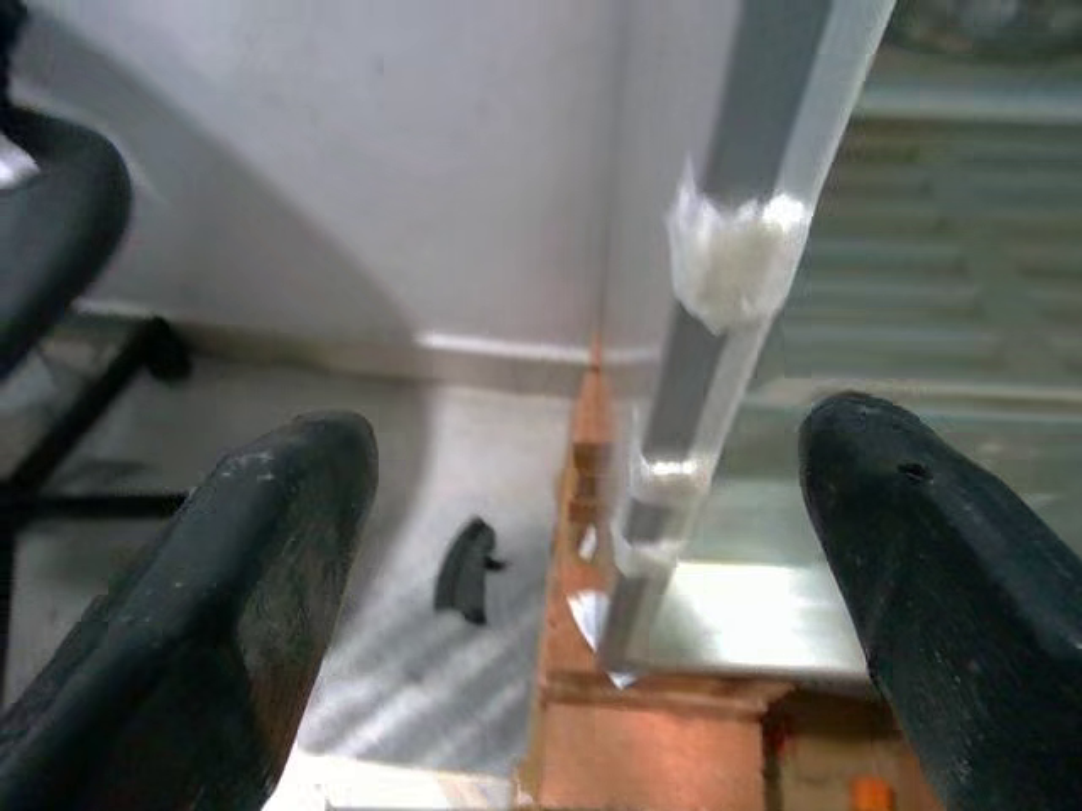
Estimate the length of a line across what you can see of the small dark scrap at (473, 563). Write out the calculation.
Actual span: about 11.0 cm
Edge pixels: (458, 611), (487, 524)
Span in pixels = sqrt((487 - 458)^2 + (611 - 524)^2) = 92 px
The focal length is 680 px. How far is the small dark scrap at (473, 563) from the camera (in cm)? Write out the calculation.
Distance = focal length * actual span / span in pixels = 680 * 11.0 / 92 = 81.3 cm
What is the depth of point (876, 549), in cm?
7.7
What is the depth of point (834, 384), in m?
0.36
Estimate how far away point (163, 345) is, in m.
0.95
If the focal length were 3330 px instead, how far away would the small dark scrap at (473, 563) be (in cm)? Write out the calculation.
Distance = focal length * actual span / span in pixels = 3330 * 11.0 / 92 = 398.2 cm
